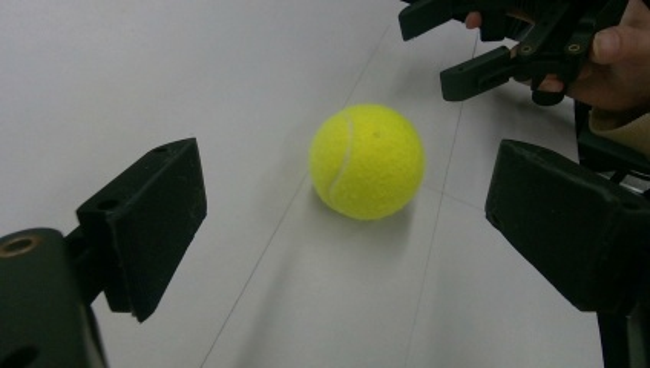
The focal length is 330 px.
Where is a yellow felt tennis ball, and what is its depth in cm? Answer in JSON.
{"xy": [367, 151], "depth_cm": 16.4}
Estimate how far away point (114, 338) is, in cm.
15.2
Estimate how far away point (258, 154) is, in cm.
22.7
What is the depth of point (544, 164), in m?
0.078
